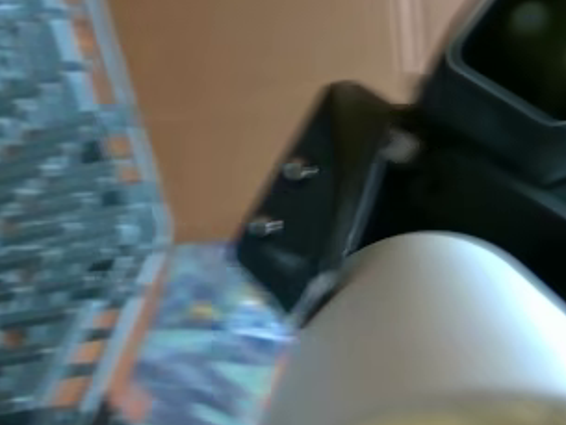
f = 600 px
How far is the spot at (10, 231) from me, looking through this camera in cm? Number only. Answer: 51.1
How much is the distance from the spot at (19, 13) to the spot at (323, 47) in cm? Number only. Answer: 41.6
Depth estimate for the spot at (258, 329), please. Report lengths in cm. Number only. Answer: 109.6
